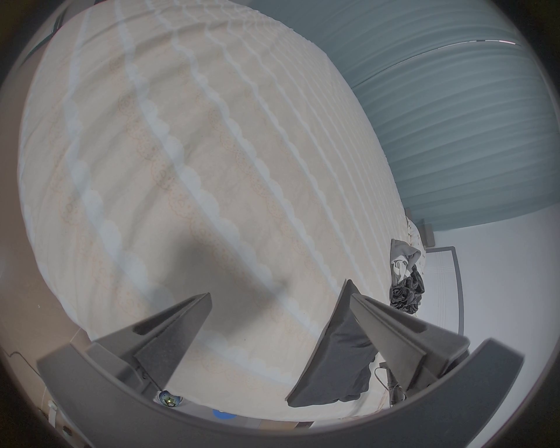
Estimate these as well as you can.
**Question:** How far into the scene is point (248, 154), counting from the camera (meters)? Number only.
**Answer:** 0.160

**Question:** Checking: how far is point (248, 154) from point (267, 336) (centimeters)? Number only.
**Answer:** 19.9

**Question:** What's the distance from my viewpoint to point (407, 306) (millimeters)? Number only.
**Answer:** 509

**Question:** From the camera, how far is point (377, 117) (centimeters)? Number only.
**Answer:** 101.2

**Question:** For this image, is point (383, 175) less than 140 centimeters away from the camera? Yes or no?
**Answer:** Yes

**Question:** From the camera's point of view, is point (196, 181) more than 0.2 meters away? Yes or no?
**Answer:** No

